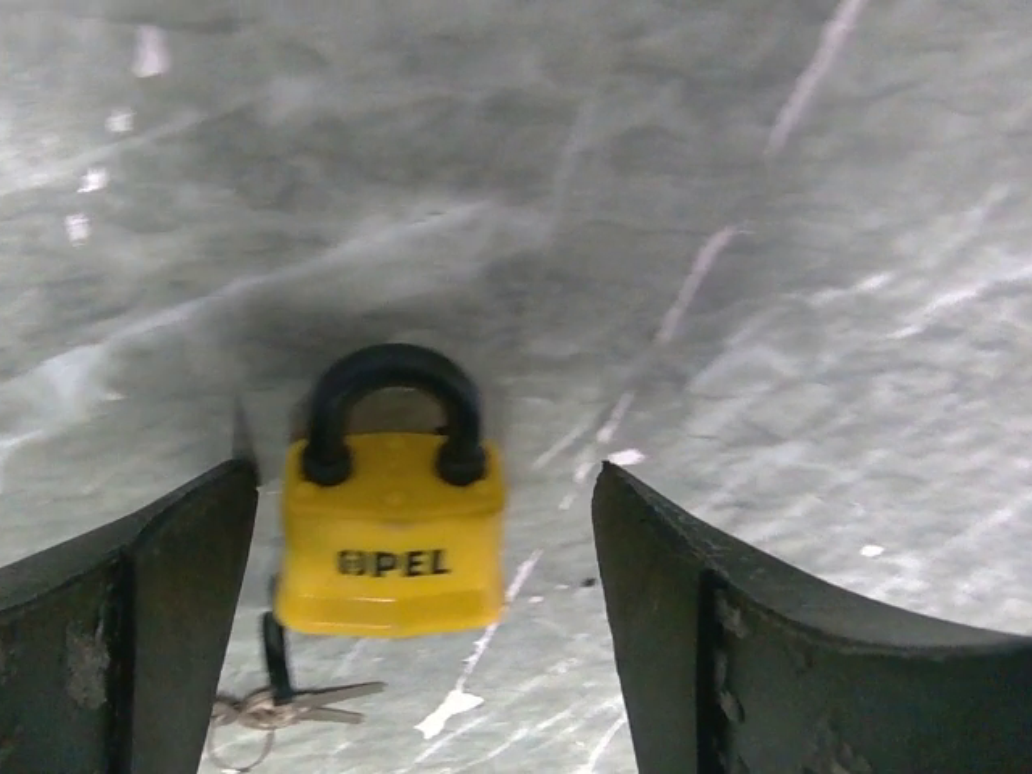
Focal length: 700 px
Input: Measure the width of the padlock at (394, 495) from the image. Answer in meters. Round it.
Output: 0.04 meters.
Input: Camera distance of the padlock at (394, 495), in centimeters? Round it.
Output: 14 centimeters.
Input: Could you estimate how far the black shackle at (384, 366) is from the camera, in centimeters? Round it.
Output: 14 centimeters.
